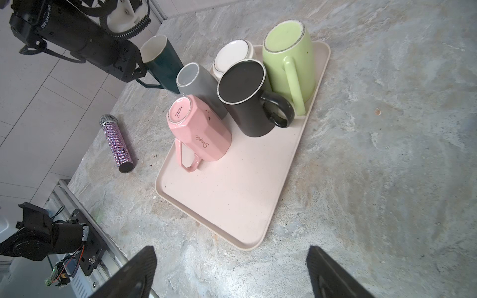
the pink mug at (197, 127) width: 85mm.
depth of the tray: 305mm.
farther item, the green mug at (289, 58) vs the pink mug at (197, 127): The pink mug.
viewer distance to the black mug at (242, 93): 245mm.
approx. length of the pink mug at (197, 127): 124mm.
